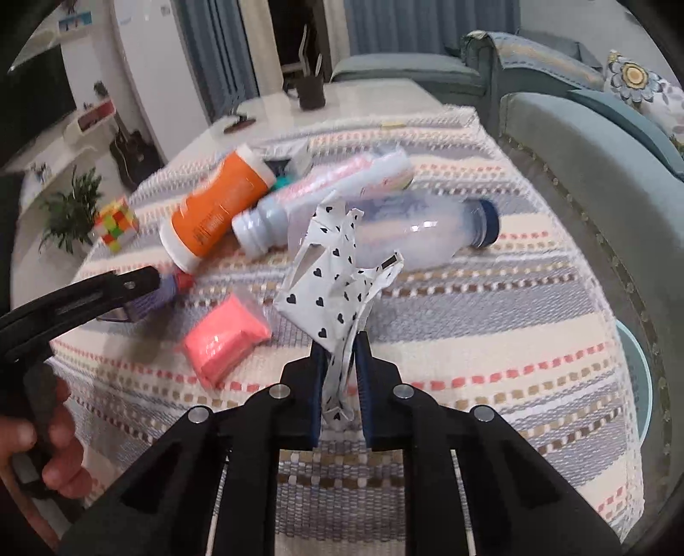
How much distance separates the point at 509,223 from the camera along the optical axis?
214mm

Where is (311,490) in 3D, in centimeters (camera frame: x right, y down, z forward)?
(-1.6, 11.6, 10.8)

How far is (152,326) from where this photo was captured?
0.195 meters

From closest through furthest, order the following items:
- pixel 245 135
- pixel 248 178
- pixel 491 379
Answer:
pixel 491 379 < pixel 248 178 < pixel 245 135

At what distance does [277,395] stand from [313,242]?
0.200 ft

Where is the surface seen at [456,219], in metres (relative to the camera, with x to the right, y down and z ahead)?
(0.083, -0.042, 0.174)

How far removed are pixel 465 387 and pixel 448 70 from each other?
50.94 inches

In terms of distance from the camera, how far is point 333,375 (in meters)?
0.105

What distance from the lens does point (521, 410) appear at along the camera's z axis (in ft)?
0.380

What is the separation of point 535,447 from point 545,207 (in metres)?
0.248

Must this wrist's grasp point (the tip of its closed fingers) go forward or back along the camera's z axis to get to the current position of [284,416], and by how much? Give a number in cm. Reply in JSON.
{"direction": "back", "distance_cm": 5.9}

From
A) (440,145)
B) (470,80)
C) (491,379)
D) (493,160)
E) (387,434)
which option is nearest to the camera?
(387,434)

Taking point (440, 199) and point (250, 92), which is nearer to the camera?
point (440, 199)

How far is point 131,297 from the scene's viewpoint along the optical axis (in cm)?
13.3

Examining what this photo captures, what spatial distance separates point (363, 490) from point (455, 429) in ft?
0.272

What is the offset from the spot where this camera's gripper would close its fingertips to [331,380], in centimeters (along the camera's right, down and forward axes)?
(-0.5, 0.7, -2.4)

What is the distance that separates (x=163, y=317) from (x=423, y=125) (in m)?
0.469

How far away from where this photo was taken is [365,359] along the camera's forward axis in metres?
0.098

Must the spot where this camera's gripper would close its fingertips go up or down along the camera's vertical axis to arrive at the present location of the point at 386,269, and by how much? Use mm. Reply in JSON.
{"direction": "up", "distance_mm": 41}

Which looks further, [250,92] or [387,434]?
[250,92]

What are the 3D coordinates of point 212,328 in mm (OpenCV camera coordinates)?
(-88, 34, 162)

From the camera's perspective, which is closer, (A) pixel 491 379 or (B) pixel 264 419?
(B) pixel 264 419

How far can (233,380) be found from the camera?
0.519 feet

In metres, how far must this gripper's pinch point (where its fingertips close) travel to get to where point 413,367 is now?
0.050

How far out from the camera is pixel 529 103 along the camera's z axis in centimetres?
59.0

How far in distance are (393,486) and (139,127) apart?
7.974 feet

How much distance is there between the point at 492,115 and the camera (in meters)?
0.895
